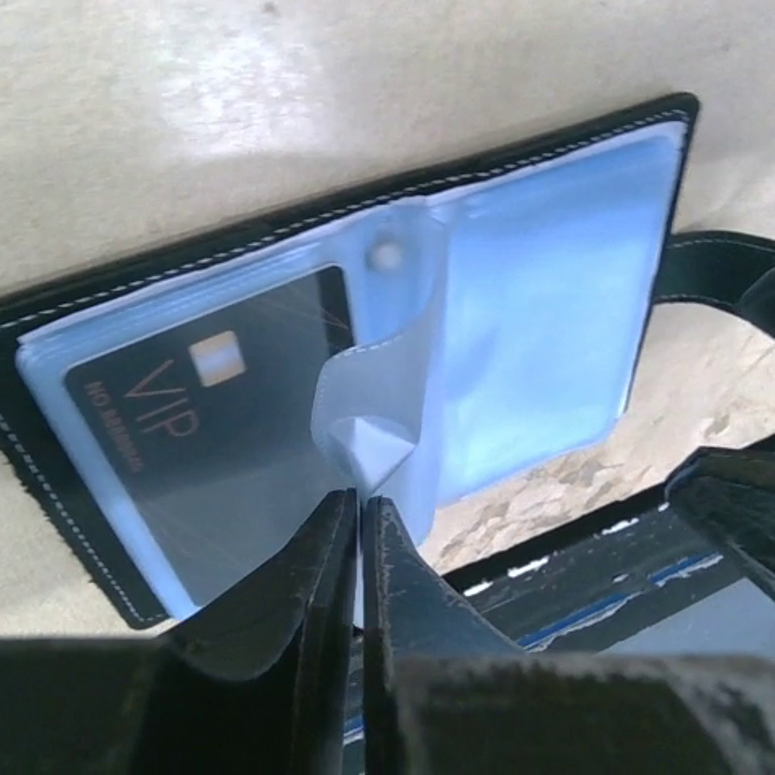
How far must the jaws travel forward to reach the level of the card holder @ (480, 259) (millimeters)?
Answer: About 39 mm along the axis.
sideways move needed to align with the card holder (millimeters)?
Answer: Around 25 mm to the right.
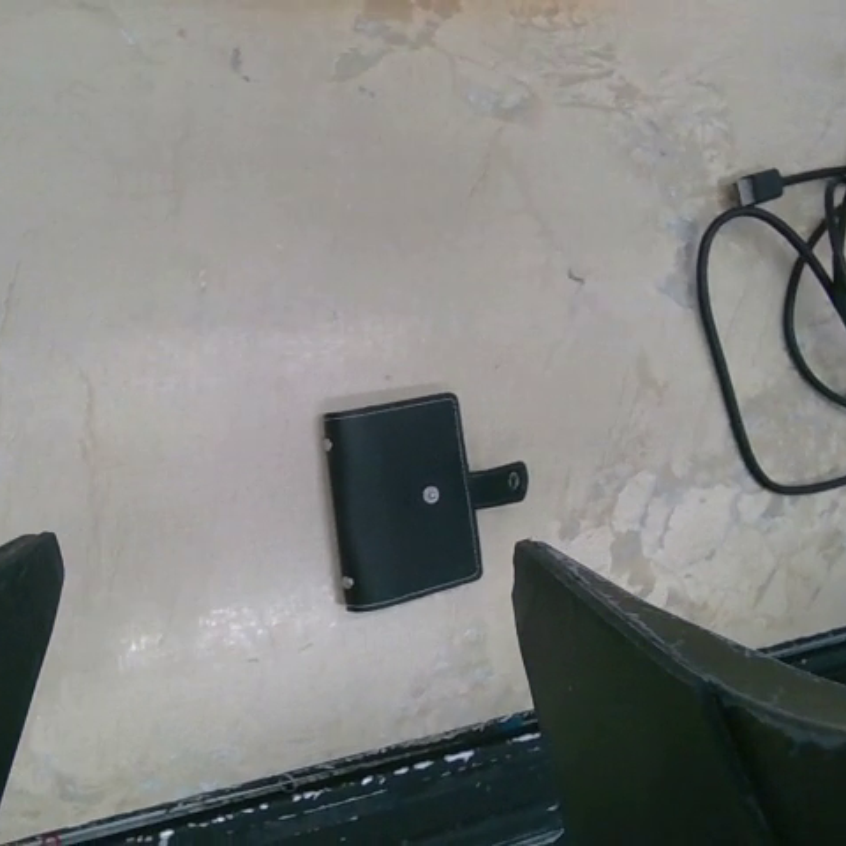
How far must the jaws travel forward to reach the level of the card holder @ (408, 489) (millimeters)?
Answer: About 164 mm along the axis.
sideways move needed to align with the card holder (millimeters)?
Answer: Around 53 mm to the right.
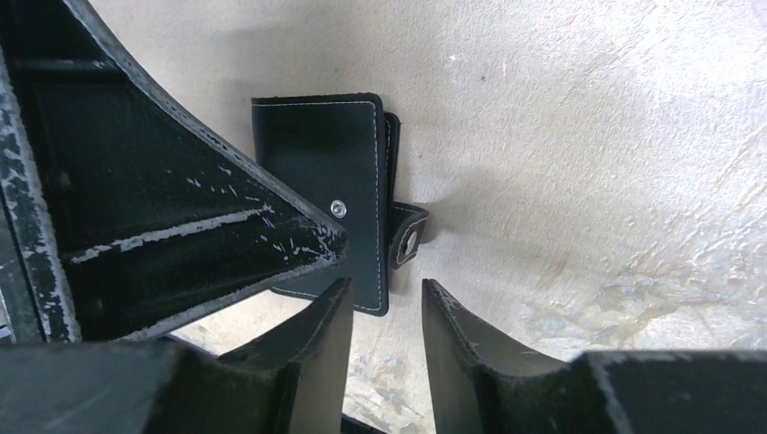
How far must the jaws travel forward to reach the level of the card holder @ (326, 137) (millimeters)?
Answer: About 66 mm along the axis.
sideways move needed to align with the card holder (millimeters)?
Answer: Around 27 mm to the left.
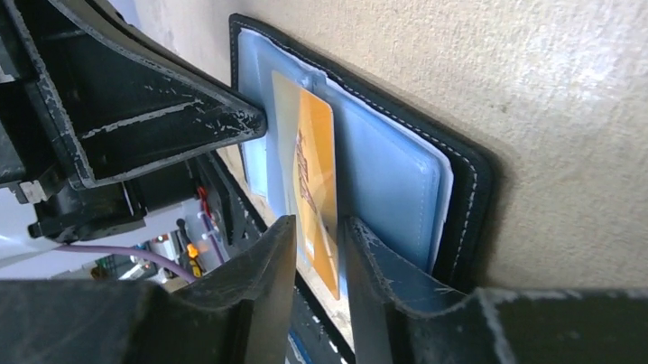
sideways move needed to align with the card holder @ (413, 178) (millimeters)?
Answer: Around 26 mm to the right.
